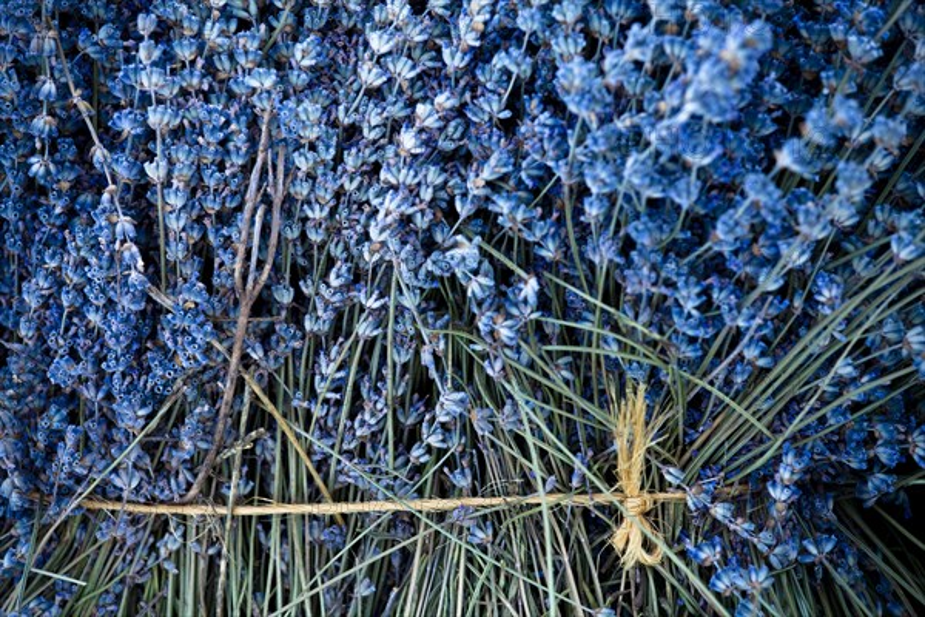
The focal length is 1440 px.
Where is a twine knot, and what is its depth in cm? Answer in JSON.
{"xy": [632, 482], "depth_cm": 38.4}
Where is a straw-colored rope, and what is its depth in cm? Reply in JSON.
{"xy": [625, 500], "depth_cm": 38.7}
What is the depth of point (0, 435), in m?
0.407
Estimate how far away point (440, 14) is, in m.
0.391
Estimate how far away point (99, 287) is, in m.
0.403
